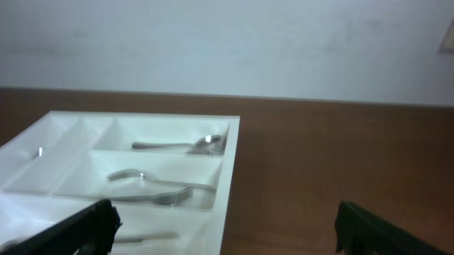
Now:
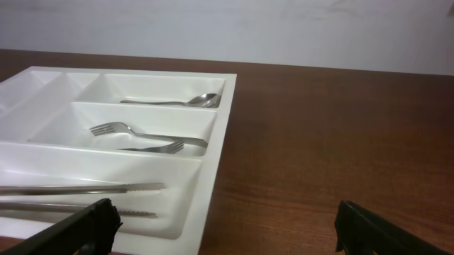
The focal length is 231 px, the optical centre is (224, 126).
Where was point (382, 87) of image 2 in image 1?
[380, 120]
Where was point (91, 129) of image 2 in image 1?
[108, 176]
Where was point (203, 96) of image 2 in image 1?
[209, 139]
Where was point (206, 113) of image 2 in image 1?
[212, 161]
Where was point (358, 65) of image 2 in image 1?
[357, 97]
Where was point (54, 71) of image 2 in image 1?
[72, 118]
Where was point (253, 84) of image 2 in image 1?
[256, 119]
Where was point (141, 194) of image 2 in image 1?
[155, 242]
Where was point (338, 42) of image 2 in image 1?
[336, 76]
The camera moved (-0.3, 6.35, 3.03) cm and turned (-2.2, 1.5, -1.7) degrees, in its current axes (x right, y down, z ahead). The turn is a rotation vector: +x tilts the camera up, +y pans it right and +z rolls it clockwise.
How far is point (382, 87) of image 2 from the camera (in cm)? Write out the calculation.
Same point in image 1: (380, 120)
Lens distortion: small
Corrected for the turn = (380, 120) rotated by (2.2, -1.5, 1.7) degrees = (372, 116)
Shift in y = 116 - 87 = 29 px
Pixels from centre = 116 - 126 = -10 px
Depth = (focal length · move down - pixels from centre · move ahead) / shift = (231 · 6.35 - (-10) · 3.03) / 29 = (1466.85 - (-30.3)) / 29 = 1497.15 / 29 = 51.6 cm
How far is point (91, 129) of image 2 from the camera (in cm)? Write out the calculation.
Same point in image 1: (108, 176)
Lens distortion: small
Corrected for the turn = (108, 176) rotated by (2.2, -1.5, 1.7) degrees = (100, 164)
Shift in y = 164 - 129 = 35 px
Pixels from centre = 164 - 126 = 38 px
Depth = (focal length · move down - pixels from centre · move ahead) / shift = (231 · 6.35 - 38 · 3.03) / 35 = (1466.85 - 115.14) / 35 = 1351.71 / 35 = 38.6 cm
